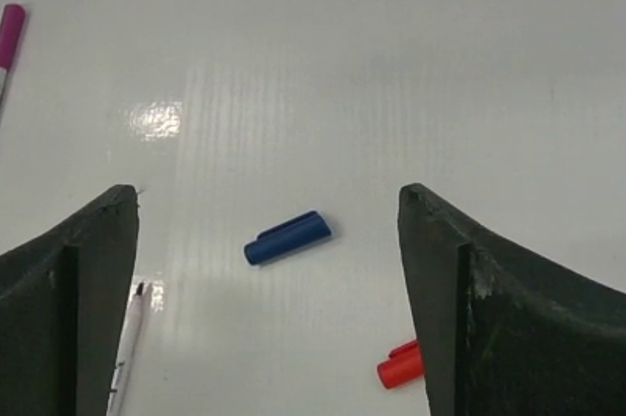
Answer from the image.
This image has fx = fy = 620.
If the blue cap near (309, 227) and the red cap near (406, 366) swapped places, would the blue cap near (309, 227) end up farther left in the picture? no
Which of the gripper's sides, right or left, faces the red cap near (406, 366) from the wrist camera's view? right
